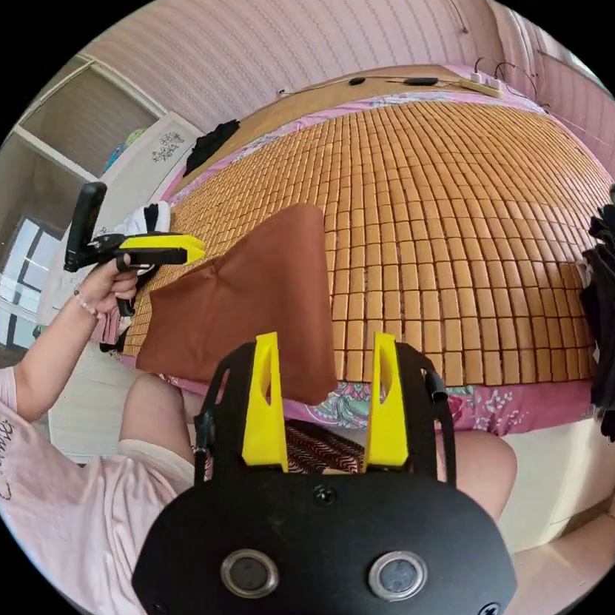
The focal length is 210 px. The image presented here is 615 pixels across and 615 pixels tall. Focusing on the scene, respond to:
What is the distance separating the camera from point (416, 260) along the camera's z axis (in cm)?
26.4

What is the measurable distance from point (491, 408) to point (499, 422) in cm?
3.0

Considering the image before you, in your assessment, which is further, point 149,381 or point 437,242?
point 149,381

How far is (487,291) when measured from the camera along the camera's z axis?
20.1 centimetres

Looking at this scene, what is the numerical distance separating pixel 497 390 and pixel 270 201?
58.5 centimetres

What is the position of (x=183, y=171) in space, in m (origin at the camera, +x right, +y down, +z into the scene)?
(-0.988, -1.097, 1.321)

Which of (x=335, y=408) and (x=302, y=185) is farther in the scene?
(x=302, y=185)

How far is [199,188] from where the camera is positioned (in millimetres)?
910

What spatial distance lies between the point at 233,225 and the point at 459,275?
54.0 centimetres

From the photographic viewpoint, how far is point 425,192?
29.6 centimetres

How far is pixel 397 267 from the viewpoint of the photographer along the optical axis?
10.73 inches

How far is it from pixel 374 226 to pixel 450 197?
0.144m

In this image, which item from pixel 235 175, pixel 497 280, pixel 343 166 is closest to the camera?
pixel 497 280

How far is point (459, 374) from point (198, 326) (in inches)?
18.47

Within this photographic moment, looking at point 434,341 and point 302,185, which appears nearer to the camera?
point 434,341

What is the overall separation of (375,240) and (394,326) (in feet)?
0.462

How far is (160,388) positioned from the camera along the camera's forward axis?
20.03 inches

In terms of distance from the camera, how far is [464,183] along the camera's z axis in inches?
10.58

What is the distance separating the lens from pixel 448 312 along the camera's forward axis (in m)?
0.219

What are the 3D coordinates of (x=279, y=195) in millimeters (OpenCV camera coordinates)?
(-75, -286, 493)

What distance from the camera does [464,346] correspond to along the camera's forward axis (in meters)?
0.196

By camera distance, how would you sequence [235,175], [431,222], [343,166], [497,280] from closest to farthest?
[497,280]
[431,222]
[343,166]
[235,175]

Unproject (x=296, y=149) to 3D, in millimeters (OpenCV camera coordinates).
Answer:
(-46, -510, 572)
